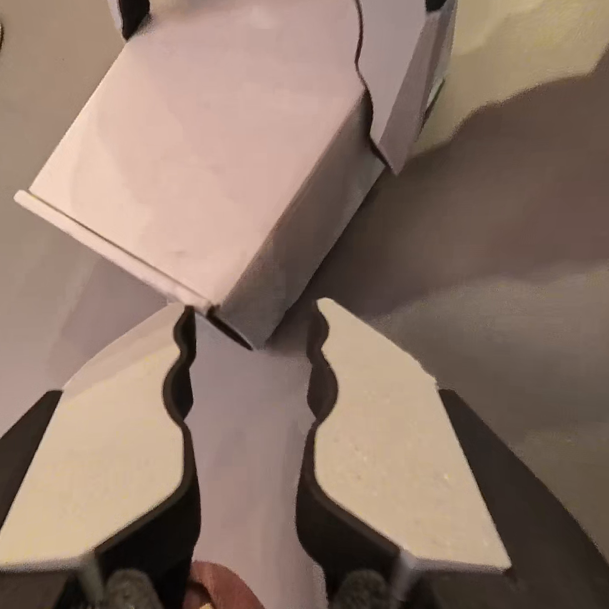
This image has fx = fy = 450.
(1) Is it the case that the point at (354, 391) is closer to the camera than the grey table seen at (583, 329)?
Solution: yep
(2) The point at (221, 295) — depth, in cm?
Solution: About 14 cm.
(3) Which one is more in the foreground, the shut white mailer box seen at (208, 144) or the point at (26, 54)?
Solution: Closer: the shut white mailer box seen at (208, 144)
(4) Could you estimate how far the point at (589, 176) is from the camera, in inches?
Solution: I'd say 8 in.
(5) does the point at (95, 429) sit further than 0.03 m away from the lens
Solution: yep
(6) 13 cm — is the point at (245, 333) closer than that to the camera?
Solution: nope
